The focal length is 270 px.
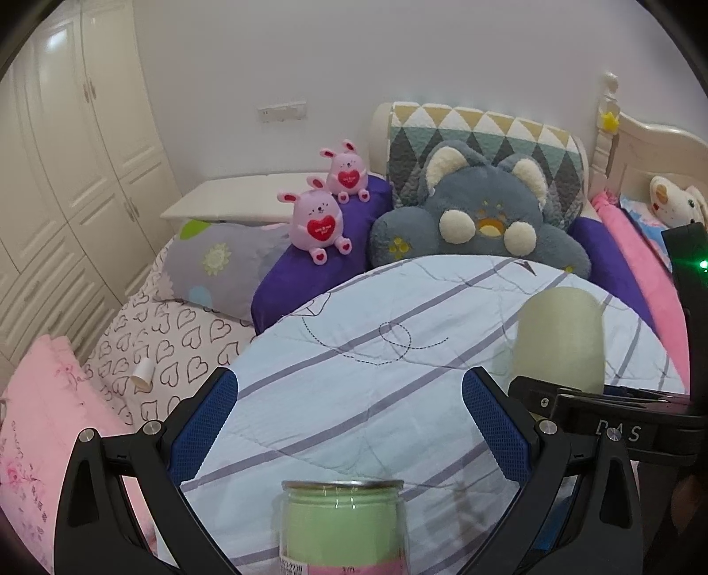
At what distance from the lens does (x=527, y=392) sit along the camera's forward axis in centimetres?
12.2

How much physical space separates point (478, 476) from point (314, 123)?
1184 mm

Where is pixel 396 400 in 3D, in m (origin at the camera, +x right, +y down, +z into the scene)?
(0.035, 0.080, 0.187)

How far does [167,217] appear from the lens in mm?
1104

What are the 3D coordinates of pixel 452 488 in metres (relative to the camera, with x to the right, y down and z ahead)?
(0.068, 0.130, 0.135)

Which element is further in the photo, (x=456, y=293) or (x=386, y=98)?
(x=386, y=98)

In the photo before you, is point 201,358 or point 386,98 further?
point 386,98

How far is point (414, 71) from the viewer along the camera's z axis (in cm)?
69.8

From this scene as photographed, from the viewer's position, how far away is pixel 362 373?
205 millimetres

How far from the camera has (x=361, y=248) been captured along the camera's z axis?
1.979 feet

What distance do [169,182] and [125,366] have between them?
122.0 cm

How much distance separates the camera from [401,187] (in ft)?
2.589

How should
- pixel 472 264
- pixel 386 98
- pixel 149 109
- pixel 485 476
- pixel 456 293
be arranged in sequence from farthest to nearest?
pixel 149 109 → pixel 386 98 → pixel 472 264 → pixel 456 293 → pixel 485 476

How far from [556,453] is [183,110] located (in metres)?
1.716

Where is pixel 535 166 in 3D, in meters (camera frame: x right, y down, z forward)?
(0.519, -0.344, 0.567)

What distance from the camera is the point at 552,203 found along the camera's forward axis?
0.583 meters

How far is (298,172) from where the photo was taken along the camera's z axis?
1169 millimetres

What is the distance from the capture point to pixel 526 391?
0.401 feet

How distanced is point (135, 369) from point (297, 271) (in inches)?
26.63

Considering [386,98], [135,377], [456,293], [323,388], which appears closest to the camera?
[323,388]

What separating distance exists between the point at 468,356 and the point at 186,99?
1.633 metres

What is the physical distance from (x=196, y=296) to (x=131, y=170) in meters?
1.041
